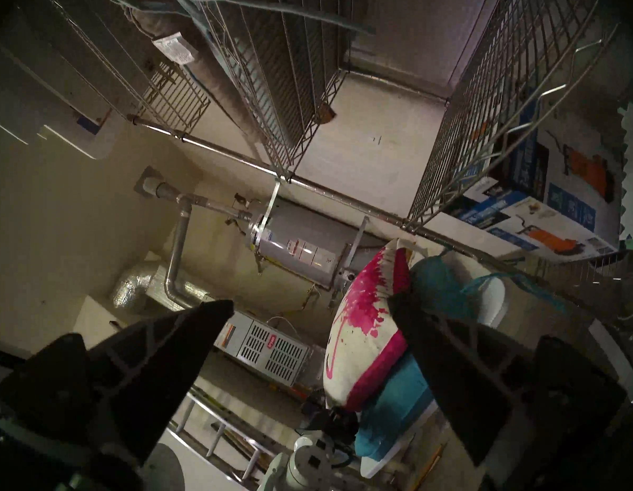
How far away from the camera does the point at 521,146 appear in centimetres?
38.6

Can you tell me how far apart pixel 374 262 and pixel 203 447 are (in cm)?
206.1

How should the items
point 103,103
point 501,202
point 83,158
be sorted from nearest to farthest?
point 501,202
point 103,103
point 83,158

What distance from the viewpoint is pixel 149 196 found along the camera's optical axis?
101.13 inches

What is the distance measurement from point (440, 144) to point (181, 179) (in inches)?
118.69

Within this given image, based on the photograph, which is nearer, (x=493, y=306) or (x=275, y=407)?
(x=493, y=306)

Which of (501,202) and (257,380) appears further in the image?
(257,380)

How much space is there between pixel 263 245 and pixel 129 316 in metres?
1.545

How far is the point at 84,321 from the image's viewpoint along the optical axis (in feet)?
7.116

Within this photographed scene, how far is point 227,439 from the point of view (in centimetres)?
178.9

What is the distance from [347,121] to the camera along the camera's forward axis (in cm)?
114.6

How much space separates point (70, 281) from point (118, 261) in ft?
1.803

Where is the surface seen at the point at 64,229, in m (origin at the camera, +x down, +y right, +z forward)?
(-0.117, -2.129, 1.787)

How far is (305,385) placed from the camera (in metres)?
2.126

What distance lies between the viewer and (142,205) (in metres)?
2.539

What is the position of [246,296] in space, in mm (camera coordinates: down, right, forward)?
(579, -802, 2897)

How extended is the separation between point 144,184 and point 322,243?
74.83 inches

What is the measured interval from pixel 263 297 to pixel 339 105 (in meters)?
2.283

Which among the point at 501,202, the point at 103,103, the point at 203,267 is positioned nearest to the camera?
the point at 501,202

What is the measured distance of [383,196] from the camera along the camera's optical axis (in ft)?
5.869

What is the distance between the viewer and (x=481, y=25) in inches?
22.38

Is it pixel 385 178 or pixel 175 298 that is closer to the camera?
pixel 385 178

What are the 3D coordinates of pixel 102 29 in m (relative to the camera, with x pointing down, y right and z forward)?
(-0.610, -0.605, 0.509)
